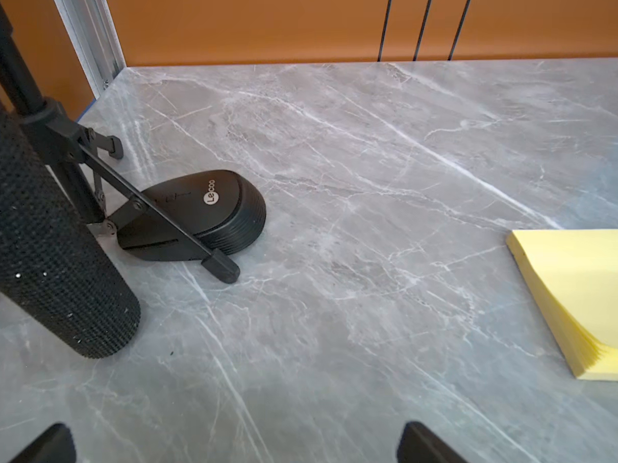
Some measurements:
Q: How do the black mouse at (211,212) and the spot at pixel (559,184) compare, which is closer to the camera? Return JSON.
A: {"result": "black mouse at (211,212)"}
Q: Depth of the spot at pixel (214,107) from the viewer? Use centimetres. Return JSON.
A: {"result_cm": 32.6}
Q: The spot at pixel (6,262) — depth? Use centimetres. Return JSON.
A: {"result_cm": 9.5}
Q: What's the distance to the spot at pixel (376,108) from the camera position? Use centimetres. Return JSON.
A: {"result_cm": 32.5}
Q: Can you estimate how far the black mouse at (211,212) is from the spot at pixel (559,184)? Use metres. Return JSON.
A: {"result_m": 0.228}
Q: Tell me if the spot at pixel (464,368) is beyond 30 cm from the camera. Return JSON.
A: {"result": false}
